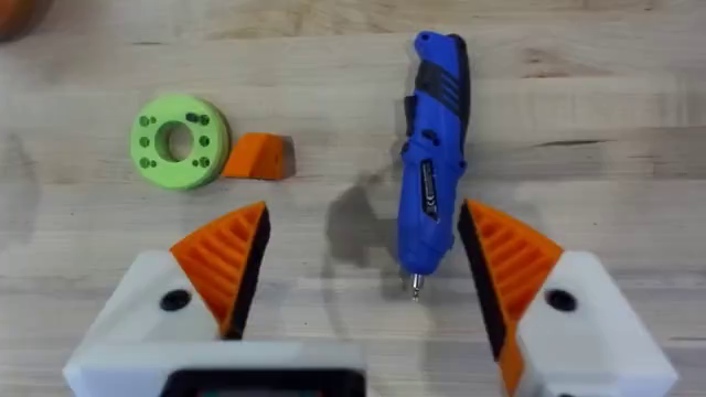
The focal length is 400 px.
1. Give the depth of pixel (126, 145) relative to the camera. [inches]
~15.5 in
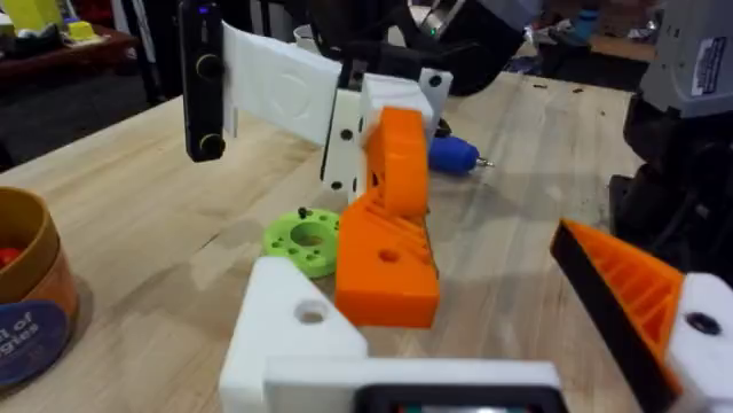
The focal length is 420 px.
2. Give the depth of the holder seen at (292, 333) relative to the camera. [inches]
~4.9 in
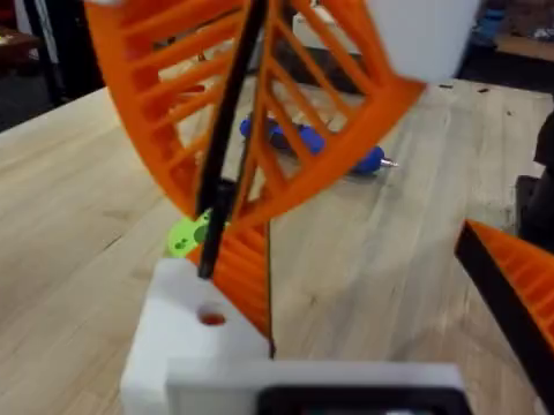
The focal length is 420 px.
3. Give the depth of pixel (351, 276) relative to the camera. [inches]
~15.9 in
